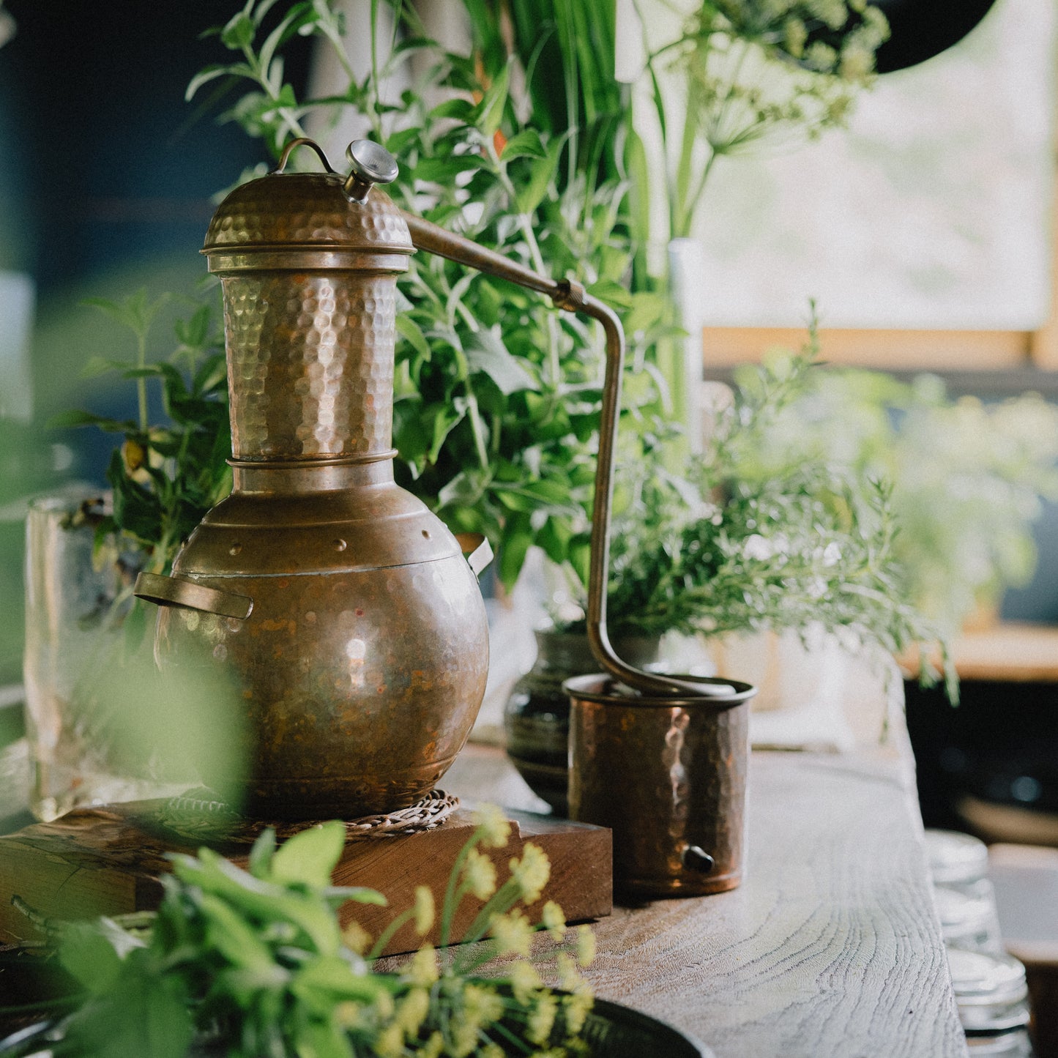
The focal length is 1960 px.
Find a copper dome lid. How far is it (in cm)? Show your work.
Position in the image: (312, 218)
Edge pixels: (209, 228), (399, 209)
Span in the image = sqrt((399 - 209)**2 + (228 - 209)**2) = 191 px
True span ~ 10.1 cm
Depth = focal length * true span / span in the image = 1960 * 10.1 / 191 = 103.6 cm
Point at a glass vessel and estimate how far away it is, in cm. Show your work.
Position in the image: (81, 658)
Edge pixels: (75, 493), (88, 804)
Span in the image = sqrt((88 - 75)**2 + (804 - 493)**2) = 311 px
True span ~ 21.5 cm
Depth = focal length * true span / span in the image = 1960 * 21.5 / 311 = 135.5 cm
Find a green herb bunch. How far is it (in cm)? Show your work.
Position in the image: (775, 534)
Edge pixels: (657, 503), (939, 630)
Span in the image = sqrt((939 - 657)**2 + (630 - 503)**2) = 309 px
True span ~ 20.8 cm
Depth = focal length * true span / span in the image = 1960 * 20.8 / 309 = 131.9 cm
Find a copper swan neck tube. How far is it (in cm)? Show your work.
Position in the image: (605, 456)
Edge pixels: (470, 240), (668, 693)
Span in the image = sqrt((668 - 470)**2 + (693 - 240)**2) = 494 px
True span ~ 29.9 cm
Depth = focal length * true span / span in the image = 1960 * 29.9 / 494 = 118.6 cm
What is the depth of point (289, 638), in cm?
102.1
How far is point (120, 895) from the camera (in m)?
1.014
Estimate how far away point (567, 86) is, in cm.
142.1
